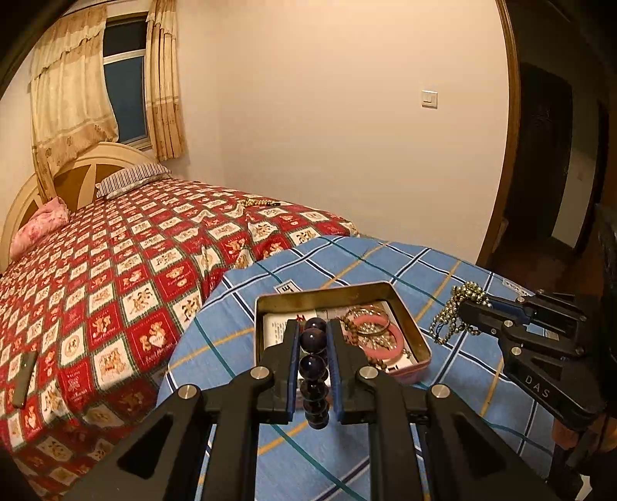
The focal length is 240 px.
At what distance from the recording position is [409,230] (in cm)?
136.6

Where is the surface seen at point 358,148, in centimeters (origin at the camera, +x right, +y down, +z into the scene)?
(29.5, -71.9, 131.0)

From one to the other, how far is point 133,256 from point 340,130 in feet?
4.38

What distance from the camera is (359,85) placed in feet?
3.53

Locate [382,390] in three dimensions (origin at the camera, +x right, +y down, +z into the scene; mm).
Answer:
(23, 40, 67)

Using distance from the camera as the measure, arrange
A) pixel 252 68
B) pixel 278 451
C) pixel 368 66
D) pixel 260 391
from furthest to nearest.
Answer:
pixel 252 68, pixel 368 66, pixel 278 451, pixel 260 391

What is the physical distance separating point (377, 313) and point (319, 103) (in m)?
1.49

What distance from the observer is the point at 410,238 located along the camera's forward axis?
1388 mm

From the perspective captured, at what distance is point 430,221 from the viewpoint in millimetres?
1250

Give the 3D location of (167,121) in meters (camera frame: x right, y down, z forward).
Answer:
(-1.258, -1.274, 1.520)

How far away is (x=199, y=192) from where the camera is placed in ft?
3.28

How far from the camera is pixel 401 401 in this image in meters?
0.06

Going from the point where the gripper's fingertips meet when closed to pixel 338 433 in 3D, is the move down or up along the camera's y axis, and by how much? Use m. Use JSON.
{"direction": "down", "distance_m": 0.143}

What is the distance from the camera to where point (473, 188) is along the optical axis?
0.99 metres

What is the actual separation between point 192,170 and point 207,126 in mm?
486

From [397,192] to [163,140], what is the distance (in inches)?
76.68

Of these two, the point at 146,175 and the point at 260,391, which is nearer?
the point at 260,391

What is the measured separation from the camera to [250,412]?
57 millimetres

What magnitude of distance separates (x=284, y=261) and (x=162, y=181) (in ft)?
5.14

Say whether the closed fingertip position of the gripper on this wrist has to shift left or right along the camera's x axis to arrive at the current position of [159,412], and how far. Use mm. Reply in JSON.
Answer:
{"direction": "left", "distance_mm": 46}

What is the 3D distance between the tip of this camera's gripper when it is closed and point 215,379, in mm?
198

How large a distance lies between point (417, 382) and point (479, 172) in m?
1.19

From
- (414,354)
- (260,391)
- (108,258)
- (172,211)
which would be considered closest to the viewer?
(260,391)

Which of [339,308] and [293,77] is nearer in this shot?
[339,308]

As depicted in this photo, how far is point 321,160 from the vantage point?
4.975 ft

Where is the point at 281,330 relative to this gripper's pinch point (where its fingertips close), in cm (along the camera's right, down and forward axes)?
(-4.1, 5.7, 19.7)

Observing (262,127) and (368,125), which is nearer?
(368,125)
